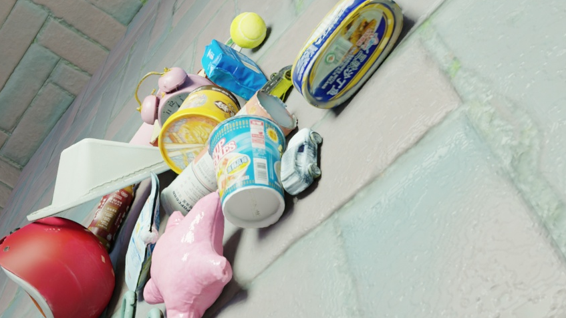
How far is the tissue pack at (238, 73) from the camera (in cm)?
100.5
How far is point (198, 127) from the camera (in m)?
0.868
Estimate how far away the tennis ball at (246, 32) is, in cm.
110.1
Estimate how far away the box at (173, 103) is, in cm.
112.8
